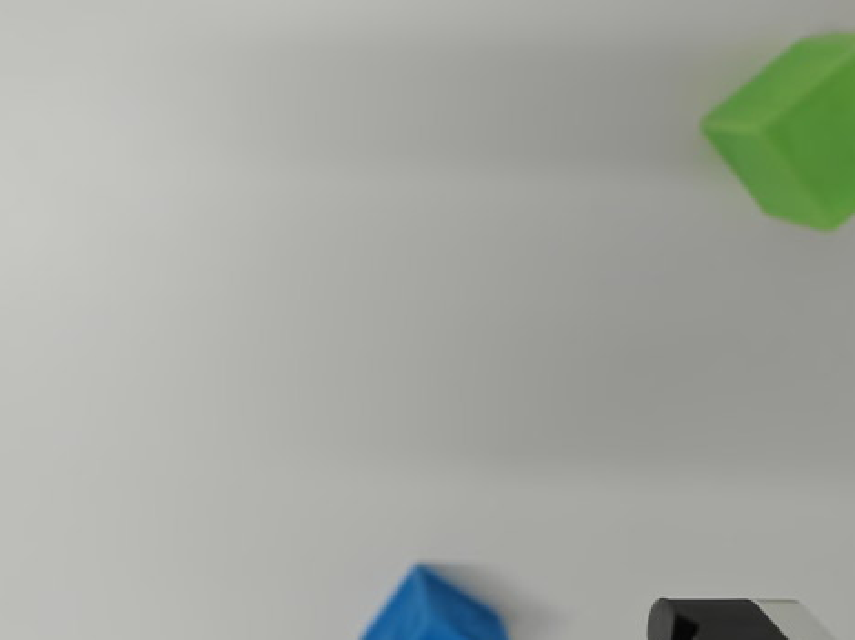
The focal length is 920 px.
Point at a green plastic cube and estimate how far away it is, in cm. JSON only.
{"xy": [797, 130], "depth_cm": 35.9}
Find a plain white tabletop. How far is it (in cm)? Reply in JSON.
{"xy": [159, 300], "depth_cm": 43.3}
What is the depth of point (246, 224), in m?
0.42
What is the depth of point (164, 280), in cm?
43.1
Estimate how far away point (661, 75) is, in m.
0.40
